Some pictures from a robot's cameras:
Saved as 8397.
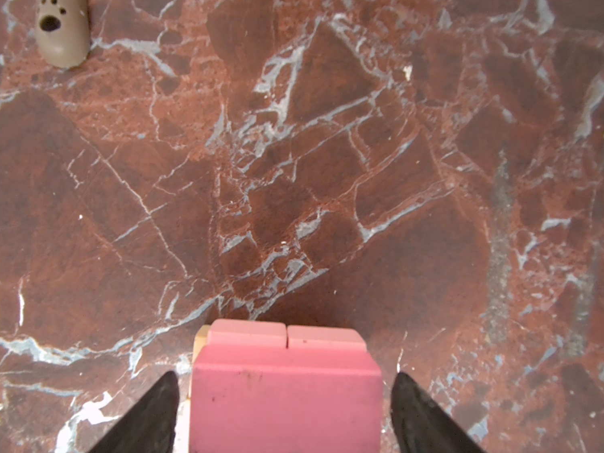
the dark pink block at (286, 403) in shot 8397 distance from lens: 8.4 cm
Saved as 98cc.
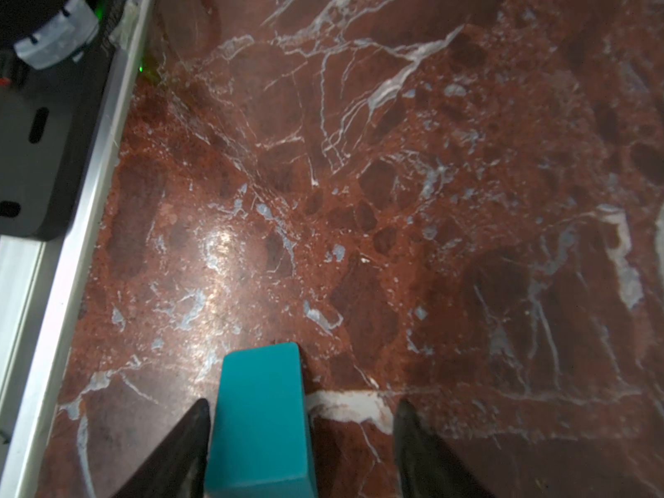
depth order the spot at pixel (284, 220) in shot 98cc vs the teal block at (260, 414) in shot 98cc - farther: The spot at pixel (284, 220) in shot 98cc
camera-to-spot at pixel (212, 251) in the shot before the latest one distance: 12.5 cm
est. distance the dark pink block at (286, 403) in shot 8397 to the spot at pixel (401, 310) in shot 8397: 7.4 cm
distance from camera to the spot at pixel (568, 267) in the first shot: 14.3 cm
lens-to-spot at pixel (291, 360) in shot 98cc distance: 10.1 cm
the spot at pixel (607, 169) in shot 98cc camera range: 12.6 cm
